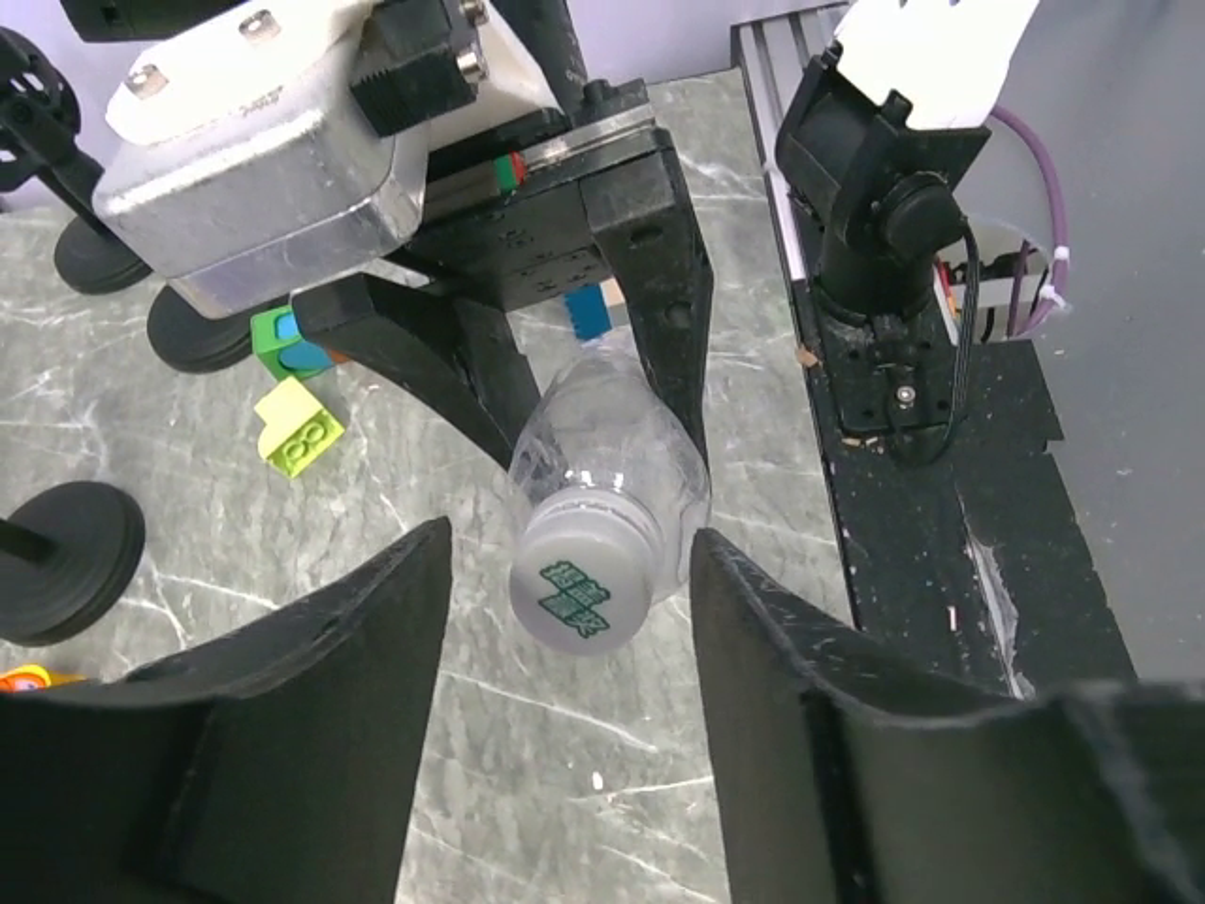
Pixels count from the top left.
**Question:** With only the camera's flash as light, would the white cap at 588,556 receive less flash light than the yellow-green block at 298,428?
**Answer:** no

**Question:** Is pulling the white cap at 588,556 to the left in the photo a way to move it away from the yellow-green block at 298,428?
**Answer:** no

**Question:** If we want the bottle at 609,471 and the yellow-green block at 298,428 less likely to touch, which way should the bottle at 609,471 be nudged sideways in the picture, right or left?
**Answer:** right

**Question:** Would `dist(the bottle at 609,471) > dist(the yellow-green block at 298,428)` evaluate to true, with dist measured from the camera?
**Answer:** no

